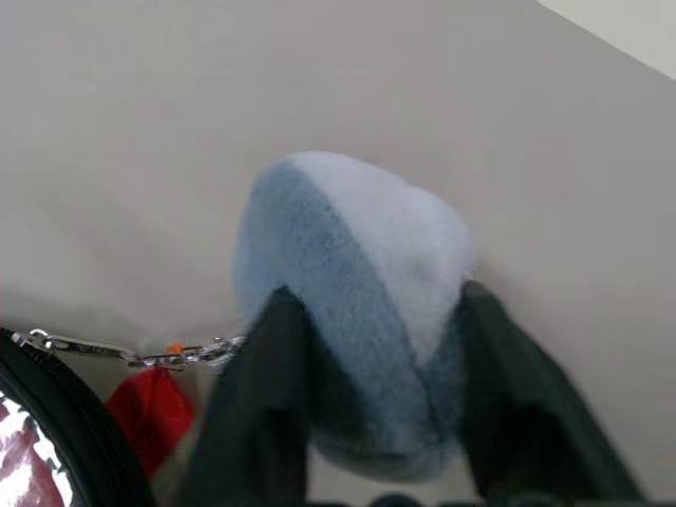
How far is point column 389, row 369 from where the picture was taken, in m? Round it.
Looks like 0.07 m.
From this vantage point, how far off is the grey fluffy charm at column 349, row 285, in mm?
Estimated at 73 mm.
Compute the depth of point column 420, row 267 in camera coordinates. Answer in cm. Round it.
It's about 8 cm away.
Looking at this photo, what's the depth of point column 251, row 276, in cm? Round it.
Around 9 cm.
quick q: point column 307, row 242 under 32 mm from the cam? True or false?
False
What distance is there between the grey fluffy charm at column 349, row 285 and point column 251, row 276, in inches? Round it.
Approximately 1 in.
